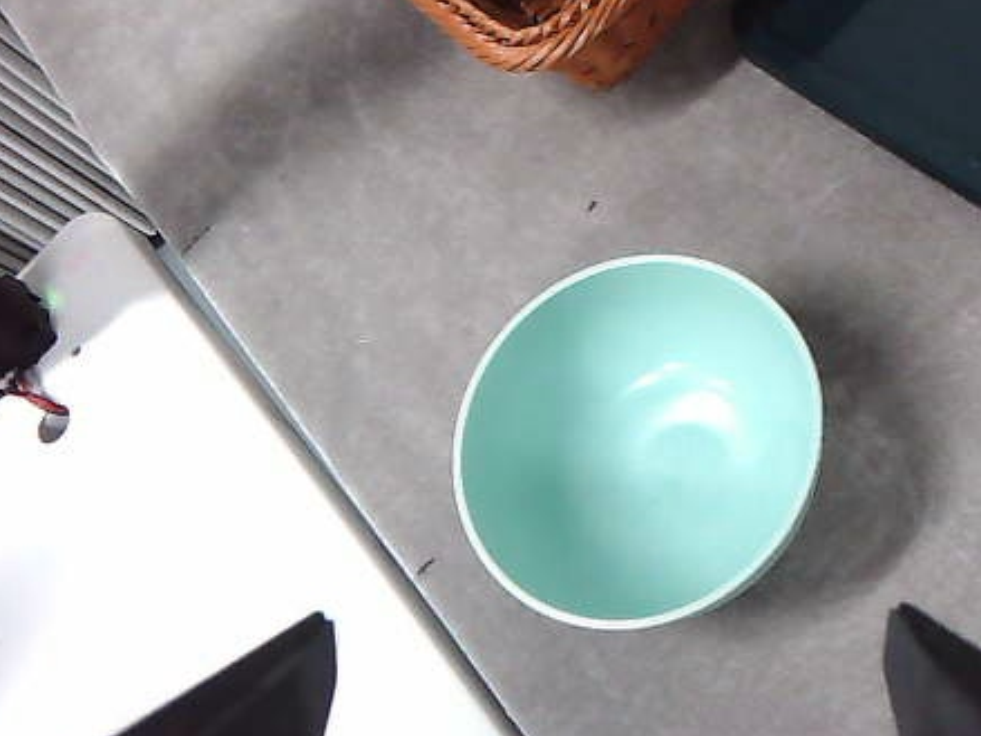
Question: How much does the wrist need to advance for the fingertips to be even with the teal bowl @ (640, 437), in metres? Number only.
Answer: 0.229

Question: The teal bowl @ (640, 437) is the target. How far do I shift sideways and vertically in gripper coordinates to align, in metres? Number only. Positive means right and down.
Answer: (0.010, 0.072)

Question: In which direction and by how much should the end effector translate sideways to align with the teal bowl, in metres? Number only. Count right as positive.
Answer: 0.010

